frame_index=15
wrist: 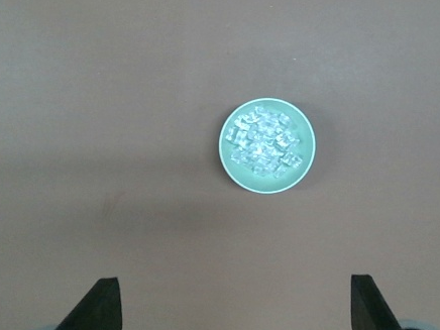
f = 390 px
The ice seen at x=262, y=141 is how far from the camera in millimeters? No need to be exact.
approximately 569 mm

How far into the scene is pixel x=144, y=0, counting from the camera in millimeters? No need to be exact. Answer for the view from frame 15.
approximately 575 mm

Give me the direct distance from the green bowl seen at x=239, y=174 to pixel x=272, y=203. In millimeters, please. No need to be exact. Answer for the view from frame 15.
approximately 80 mm

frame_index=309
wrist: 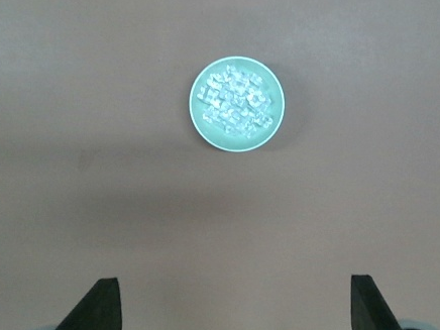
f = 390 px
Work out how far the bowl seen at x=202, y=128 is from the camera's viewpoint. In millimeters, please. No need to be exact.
approximately 570 mm

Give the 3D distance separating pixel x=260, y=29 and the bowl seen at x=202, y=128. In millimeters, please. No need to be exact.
approximately 173 mm

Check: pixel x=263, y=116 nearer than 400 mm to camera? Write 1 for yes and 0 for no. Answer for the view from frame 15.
0

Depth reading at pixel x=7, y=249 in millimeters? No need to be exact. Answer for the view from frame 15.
approximately 654 mm

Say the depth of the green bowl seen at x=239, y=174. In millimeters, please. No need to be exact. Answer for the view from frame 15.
approximately 570 mm

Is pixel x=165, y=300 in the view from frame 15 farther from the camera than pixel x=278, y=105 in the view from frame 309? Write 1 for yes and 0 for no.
1

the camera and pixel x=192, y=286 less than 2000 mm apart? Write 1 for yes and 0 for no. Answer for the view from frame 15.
1

